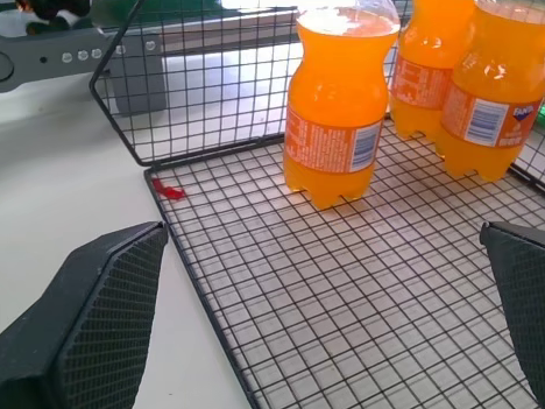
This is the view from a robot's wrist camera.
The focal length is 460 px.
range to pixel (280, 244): 29.2 cm
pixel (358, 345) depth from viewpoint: 23.4 cm
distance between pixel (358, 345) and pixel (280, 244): 8.4 cm
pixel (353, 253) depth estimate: 28.7 cm
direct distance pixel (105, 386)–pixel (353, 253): 23.2 cm
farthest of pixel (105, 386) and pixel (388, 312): Pixel (388, 312)
